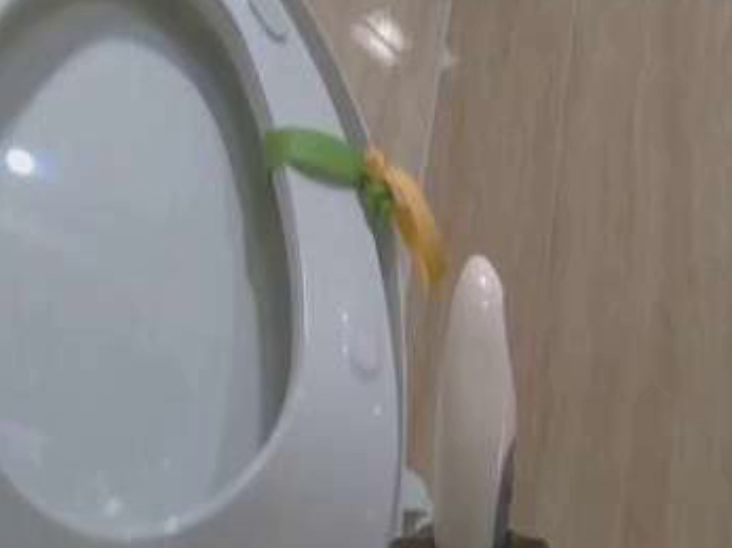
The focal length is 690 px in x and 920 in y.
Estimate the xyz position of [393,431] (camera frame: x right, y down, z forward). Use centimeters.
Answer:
(1.9, 8.2, 47.0)

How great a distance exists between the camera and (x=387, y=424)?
46.7cm

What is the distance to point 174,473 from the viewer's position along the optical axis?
0.444 meters

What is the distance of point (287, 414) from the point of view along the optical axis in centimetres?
42.2

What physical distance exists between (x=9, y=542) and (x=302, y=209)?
23.4 centimetres

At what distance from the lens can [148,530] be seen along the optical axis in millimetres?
371

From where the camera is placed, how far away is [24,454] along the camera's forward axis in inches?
15.55

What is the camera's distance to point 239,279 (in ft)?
1.652

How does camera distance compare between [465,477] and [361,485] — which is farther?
[361,485]

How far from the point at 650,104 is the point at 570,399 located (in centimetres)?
27.8

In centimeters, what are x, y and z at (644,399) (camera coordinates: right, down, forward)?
(28.0, 9.5, 65.8)

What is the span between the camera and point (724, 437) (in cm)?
58.1

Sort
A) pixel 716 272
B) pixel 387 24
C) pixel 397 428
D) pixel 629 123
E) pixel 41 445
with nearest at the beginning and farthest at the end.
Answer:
pixel 41 445
pixel 397 428
pixel 716 272
pixel 629 123
pixel 387 24

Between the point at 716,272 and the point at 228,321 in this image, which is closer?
the point at 228,321

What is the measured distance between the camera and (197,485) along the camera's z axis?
0.451 metres

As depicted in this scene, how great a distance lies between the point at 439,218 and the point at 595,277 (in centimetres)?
30.6

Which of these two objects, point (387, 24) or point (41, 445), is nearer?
point (41, 445)

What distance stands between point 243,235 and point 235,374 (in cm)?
8.0

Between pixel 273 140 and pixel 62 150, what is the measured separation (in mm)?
134

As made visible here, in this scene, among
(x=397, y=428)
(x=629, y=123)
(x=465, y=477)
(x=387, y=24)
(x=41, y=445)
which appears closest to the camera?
(x=465, y=477)

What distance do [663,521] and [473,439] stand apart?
0.514 metres

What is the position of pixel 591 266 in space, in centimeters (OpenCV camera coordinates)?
(25.8, -0.7, 76.3)

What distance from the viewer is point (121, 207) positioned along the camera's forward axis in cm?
46.9
